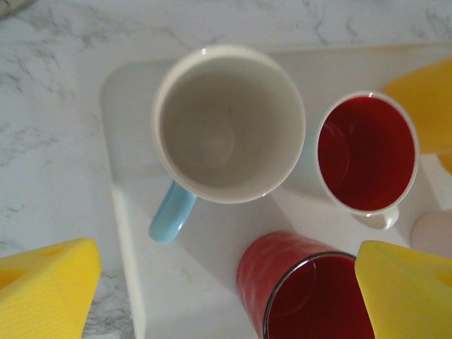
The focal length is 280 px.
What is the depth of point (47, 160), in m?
0.22
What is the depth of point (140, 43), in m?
0.23
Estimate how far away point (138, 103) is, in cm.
23.1
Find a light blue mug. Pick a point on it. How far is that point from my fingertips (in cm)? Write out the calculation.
Where the fingertips would meet: pixel (227, 254), depth ≈ 9.5 cm
Light blue mug: pixel (229, 123), depth ≈ 24.0 cm
Forward = object depth - fingertip depth = 24.0 - 9.5 = 14.5 cm
Right of the fingertips ≈ 0.3 cm
Down from the fingertips ≈ -6.8 cm
Total distance = √(forward² + right² + down²) = √(14.5² + 0.3² + (-6.8)²) = 16.0 cm
